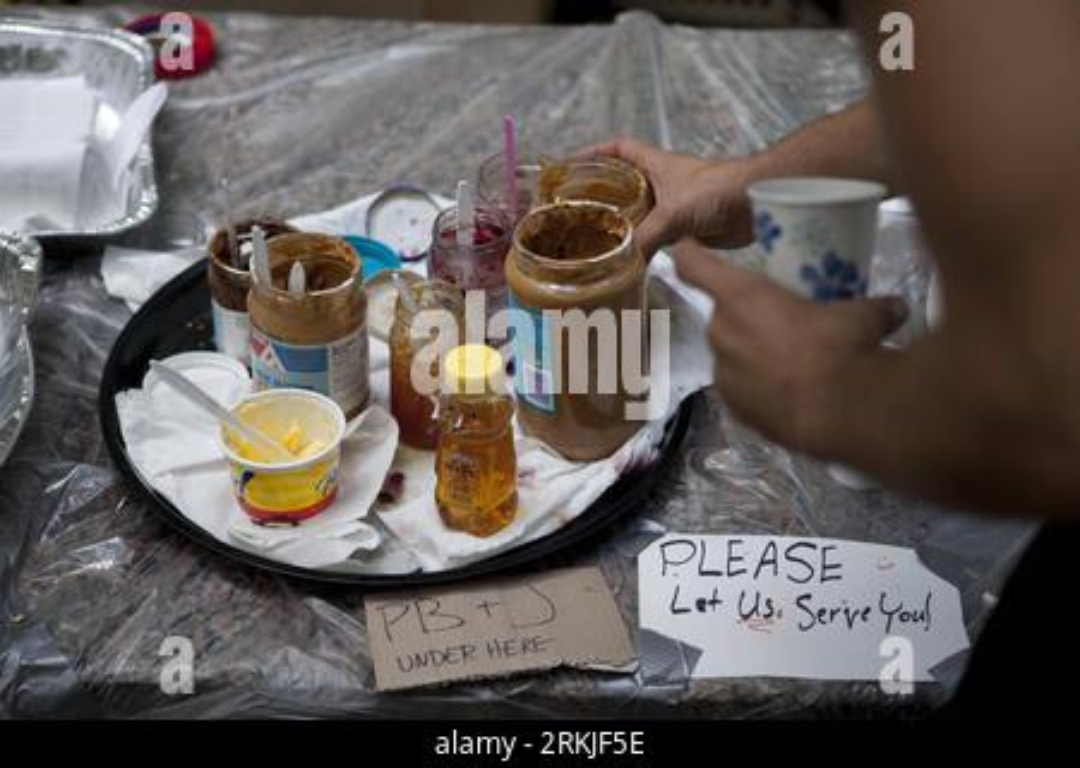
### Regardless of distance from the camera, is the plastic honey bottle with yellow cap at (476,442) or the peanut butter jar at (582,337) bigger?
the peanut butter jar

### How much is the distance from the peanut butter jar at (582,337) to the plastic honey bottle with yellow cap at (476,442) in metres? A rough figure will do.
0.1 m

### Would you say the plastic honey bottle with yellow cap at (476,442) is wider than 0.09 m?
no

